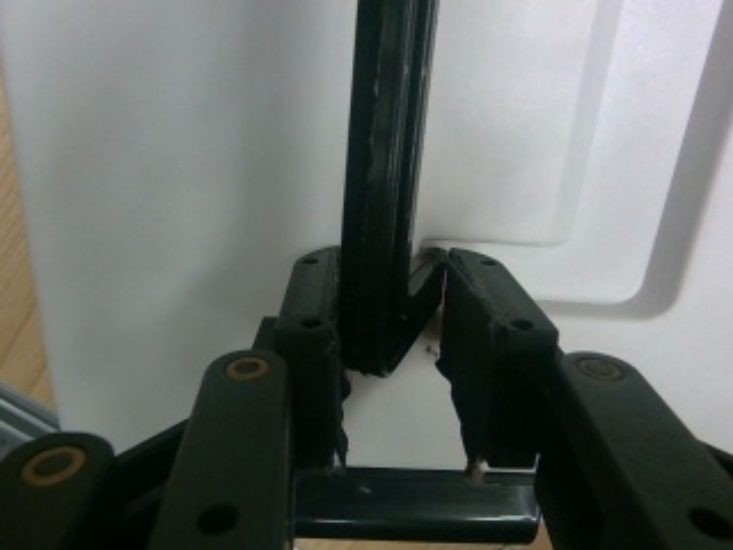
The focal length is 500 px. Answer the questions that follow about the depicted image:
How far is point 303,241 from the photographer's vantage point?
99 mm

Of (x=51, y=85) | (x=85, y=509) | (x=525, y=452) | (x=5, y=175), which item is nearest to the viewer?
(x=85, y=509)

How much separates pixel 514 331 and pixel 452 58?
0.198 ft

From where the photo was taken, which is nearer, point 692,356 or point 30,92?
point 30,92

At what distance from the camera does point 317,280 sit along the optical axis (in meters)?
0.09

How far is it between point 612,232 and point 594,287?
1.4cm

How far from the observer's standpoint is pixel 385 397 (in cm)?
12.3

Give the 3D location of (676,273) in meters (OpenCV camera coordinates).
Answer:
(0.073, 0.000, 0.120)

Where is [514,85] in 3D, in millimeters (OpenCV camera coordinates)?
(31, -40, 105)

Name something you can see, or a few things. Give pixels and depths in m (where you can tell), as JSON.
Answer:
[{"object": "white lid", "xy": [184, 195], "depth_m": 0.107}, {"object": "black handle", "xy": [383, 207]}]

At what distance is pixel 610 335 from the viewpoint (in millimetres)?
124

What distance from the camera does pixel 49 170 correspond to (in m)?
0.10

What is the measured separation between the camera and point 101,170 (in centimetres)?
10.4

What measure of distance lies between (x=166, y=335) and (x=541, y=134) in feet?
0.32

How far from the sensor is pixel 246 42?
9.9 centimetres

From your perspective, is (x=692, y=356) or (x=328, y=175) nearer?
(x=328, y=175)

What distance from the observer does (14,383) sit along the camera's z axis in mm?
139
